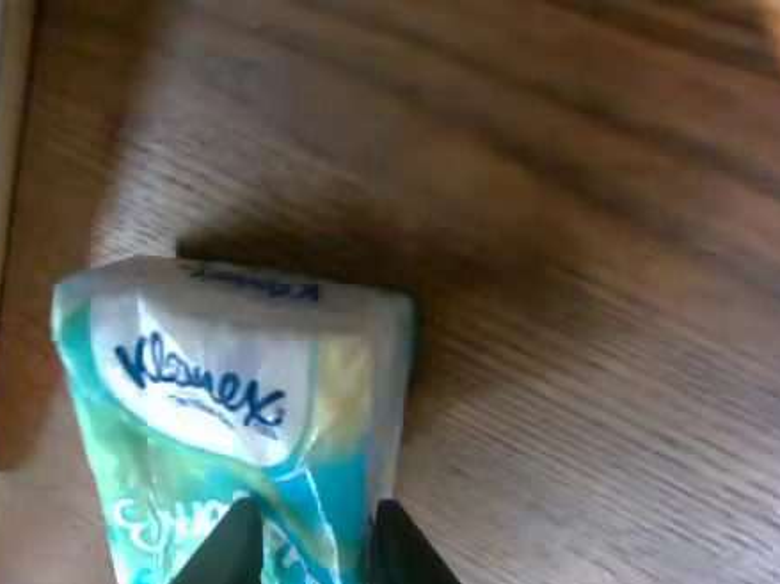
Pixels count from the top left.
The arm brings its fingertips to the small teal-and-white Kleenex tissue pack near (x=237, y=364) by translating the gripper 1.0 cm left, 3.2 cm up and 0.3 cm back.
